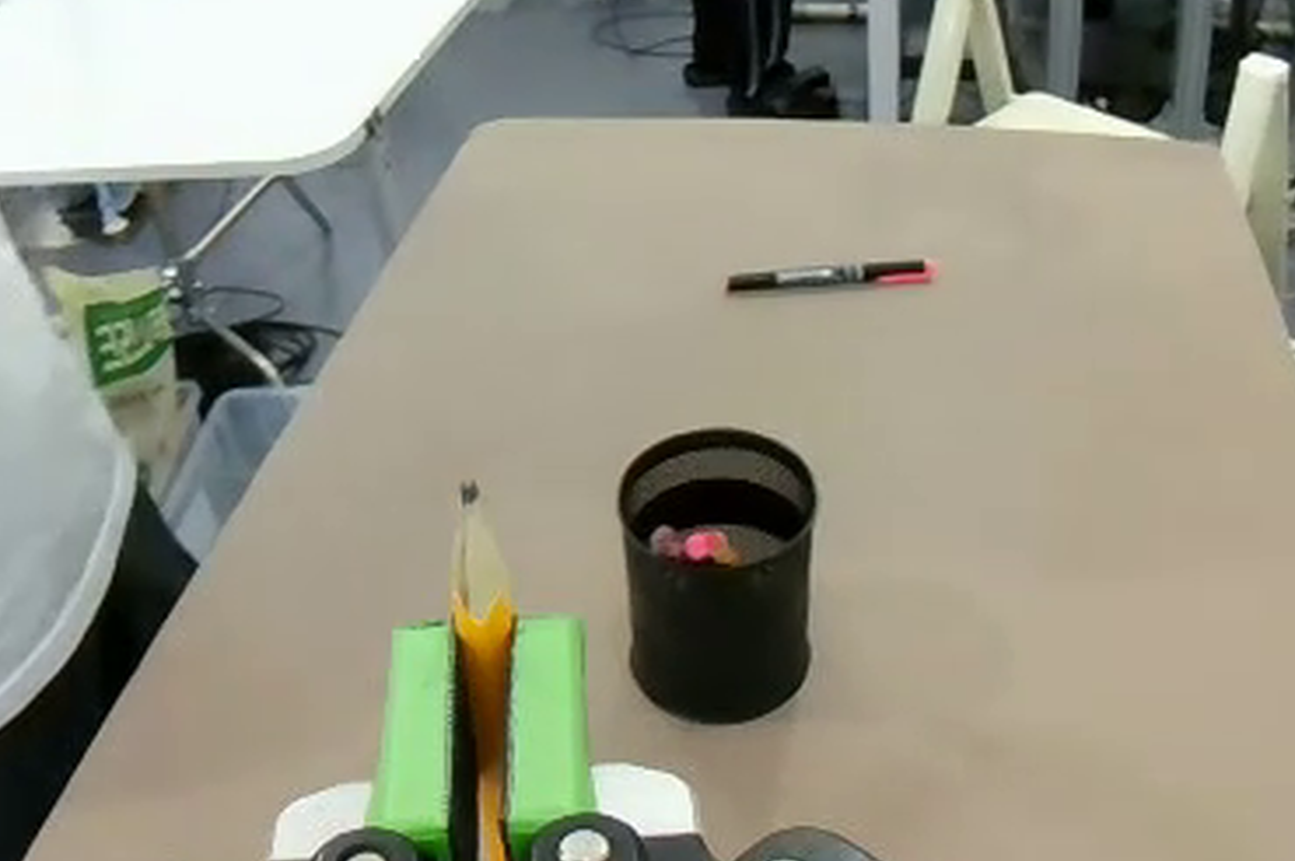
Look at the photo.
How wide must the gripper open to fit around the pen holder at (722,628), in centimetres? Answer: 7.2
